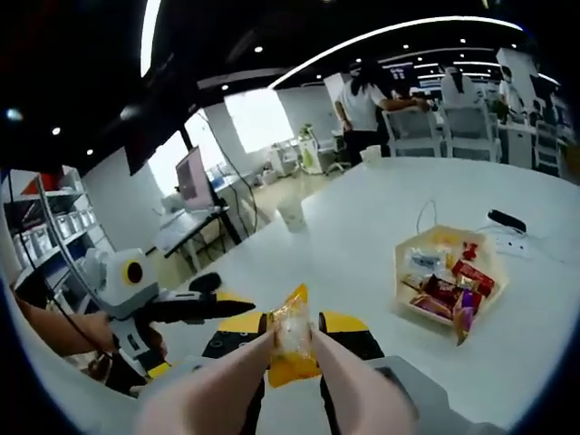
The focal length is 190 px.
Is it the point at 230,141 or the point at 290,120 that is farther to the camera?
the point at 290,120

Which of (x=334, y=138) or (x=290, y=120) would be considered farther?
(x=290, y=120)

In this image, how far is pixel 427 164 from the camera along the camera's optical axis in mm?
648

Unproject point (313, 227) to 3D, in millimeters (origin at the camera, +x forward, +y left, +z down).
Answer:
(527, -55, 9)

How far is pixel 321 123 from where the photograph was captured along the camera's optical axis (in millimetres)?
5301

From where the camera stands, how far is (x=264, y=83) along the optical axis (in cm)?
426.4

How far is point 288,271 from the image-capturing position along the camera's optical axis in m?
0.402

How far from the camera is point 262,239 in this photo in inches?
22.50

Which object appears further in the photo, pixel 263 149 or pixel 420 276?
pixel 263 149

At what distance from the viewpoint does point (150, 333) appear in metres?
0.157

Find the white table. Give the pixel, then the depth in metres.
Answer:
(362,227), 0.447 metres

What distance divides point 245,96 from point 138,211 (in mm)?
3839

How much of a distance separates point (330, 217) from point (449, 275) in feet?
1.212

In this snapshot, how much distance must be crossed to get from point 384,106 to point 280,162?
335.7 cm

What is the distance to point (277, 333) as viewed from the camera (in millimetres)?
104

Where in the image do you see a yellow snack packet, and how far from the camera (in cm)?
(292, 344), 9.6 cm

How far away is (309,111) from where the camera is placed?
503.1 centimetres

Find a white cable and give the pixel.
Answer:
[420,216]

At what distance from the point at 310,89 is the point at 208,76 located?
3.443m

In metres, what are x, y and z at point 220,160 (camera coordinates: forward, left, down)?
(4.180, 1.728, -1.519)
